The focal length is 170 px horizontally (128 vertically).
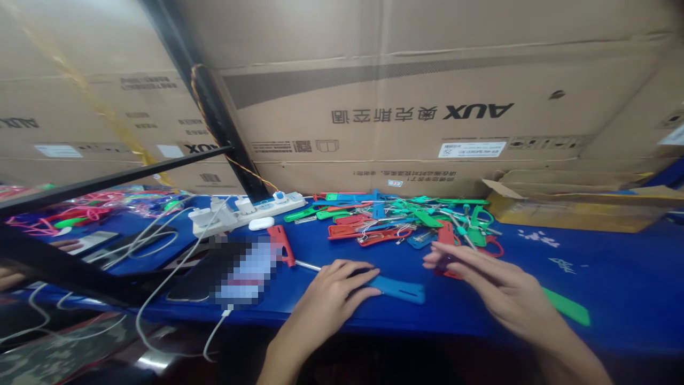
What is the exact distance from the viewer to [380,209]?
1.505 ft

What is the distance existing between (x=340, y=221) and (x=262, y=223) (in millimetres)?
201

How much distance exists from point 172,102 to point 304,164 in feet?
1.17

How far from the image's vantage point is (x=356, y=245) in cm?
38.4

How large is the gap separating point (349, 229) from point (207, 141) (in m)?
0.52

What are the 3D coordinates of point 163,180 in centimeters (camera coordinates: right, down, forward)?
(-64.8, -5.8, 60.4)

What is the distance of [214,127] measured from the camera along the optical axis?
433 millimetres

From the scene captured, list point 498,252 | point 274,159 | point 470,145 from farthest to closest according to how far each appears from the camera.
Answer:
point 274,159, point 470,145, point 498,252

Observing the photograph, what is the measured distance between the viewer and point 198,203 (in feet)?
2.01

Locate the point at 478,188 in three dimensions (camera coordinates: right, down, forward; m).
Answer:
(0.386, -0.017, 0.507)

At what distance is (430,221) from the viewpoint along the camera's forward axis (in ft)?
1.29

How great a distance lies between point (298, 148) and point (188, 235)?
1.350 feet

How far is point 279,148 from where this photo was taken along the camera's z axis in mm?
471

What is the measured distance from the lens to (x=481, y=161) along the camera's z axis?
0.45 metres

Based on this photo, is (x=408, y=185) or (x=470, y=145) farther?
(x=408, y=185)

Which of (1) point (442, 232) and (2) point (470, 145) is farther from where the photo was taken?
(2) point (470, 145)

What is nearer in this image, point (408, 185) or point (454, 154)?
point (454, 154)

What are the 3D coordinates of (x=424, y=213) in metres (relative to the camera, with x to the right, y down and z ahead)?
(0.198, 0.071, 0.439)

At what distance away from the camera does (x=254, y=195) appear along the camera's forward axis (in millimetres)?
591

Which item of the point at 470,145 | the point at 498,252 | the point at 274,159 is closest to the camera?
the point at 498,252

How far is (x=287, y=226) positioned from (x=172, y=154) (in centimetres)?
46.6

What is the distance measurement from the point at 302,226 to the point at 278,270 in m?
0.15

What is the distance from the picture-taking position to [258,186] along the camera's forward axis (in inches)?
22.89
